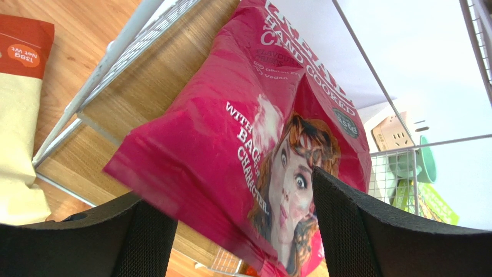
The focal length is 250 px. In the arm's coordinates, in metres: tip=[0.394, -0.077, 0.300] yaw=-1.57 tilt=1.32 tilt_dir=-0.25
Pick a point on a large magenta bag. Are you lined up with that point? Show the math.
Large magenta bag: pixel (260, 122)
Going straight down, the gripper lands at: (248, 172)
Gap right in the image ≈ -0.004 m
Gap up in the image ≈ 0.027 m
Image right, in the arm's axes = (cos(yaw), sin(yaw)) = (cos(-1.57), sin(-1.57)) = (0.001, -1.000)
Image up, in the arm's axes = (-sin(yaw), cos(yaw)) = (1.000, 0.001)
Move = gap right * image right + gap up * image up = -0.004 * (0.001, -1.000) + 0.027 * (1.000, 0.001) = (0.027, 0.004) m
Target = tip + move = (0.394, -0.077) + (0.027, 0.004) = (0.421, -0.073) m
Distance to move = sqrt(0.027^2 + 0.004^2) = 0.027 m
Lined up (within 0.02 m)? 0.027 >= 0.02, so no
